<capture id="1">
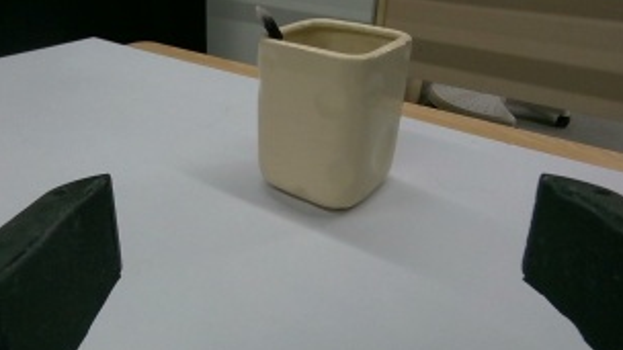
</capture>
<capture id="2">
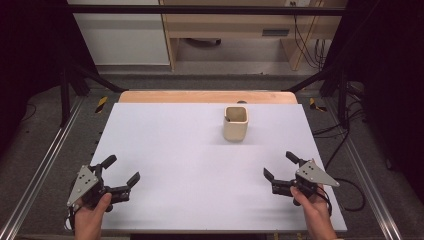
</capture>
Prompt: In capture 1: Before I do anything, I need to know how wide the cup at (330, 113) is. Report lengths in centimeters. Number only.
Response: 9.5

